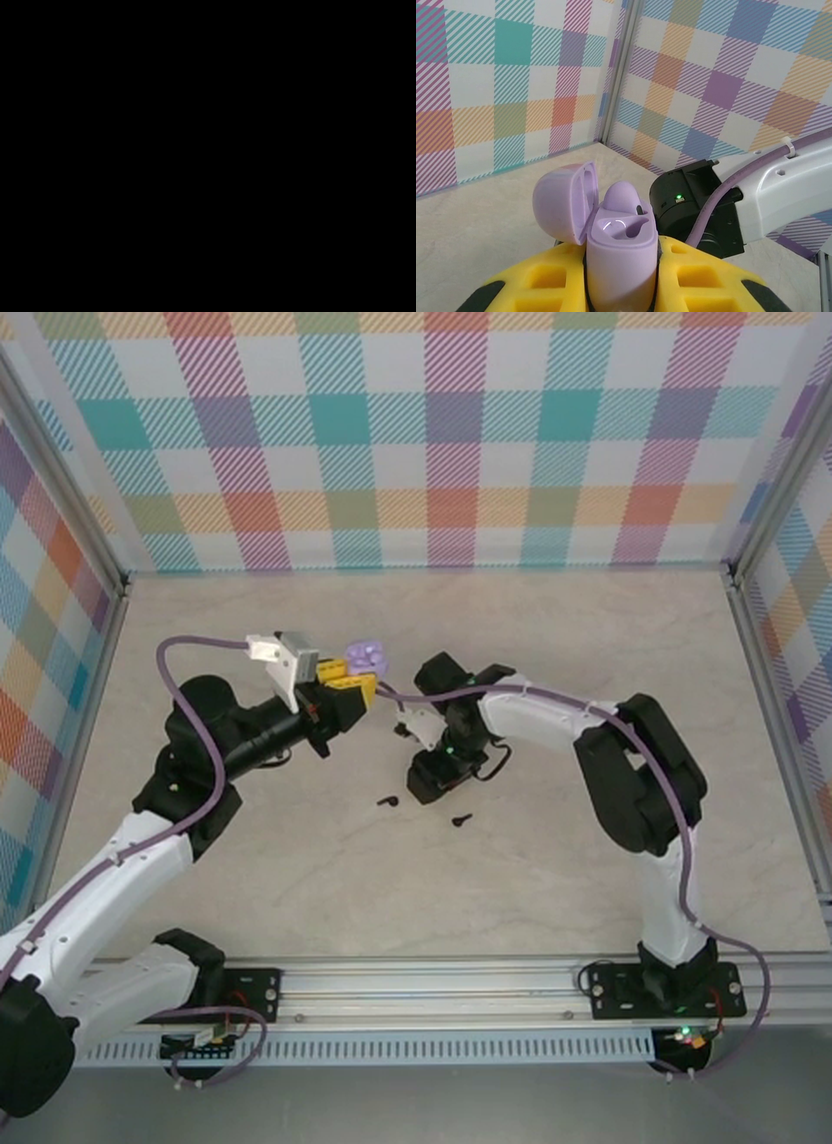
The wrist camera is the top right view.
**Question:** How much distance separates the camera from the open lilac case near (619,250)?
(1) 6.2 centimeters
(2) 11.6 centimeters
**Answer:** (1) 6.2 centimeters

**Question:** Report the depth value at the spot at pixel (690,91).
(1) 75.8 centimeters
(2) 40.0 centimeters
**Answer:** (1) 75.8 centimeters

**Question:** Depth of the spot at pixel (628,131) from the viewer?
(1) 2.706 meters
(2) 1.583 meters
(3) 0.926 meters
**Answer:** (3) 0.926 meters

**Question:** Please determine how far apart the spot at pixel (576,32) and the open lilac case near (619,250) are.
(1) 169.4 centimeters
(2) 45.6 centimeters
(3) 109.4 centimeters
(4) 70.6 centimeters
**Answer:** (4) 70.6 centimeters

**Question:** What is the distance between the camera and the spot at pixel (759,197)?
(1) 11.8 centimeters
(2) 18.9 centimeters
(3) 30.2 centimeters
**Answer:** (2) 18.9 centimeters

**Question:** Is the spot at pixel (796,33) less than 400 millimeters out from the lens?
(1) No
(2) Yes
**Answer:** (1) No

